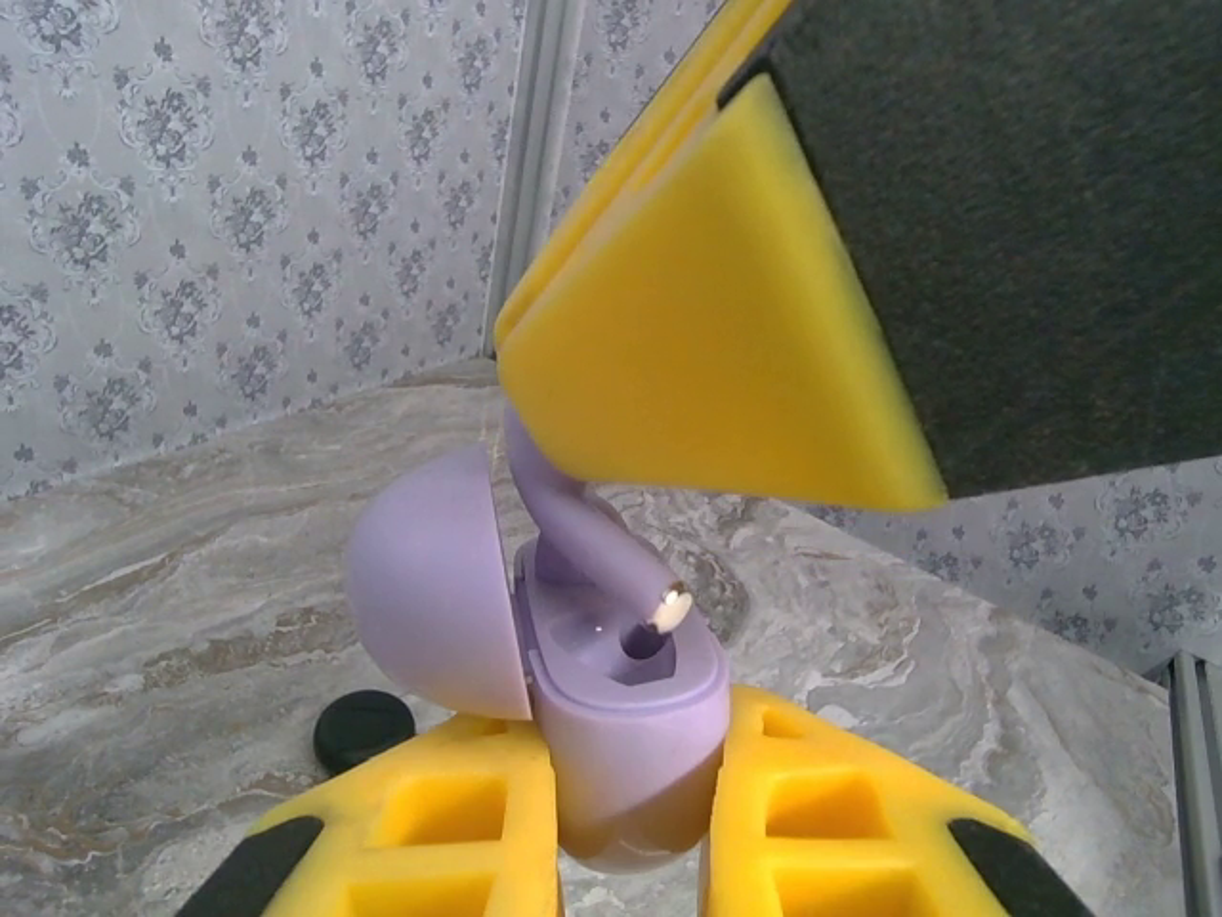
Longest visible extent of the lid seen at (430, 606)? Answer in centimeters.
2.4cm
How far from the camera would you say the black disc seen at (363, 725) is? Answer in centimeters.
37.3cm
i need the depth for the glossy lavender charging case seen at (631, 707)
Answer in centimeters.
7.0cm
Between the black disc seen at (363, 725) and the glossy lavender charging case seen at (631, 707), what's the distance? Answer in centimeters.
34.7cm
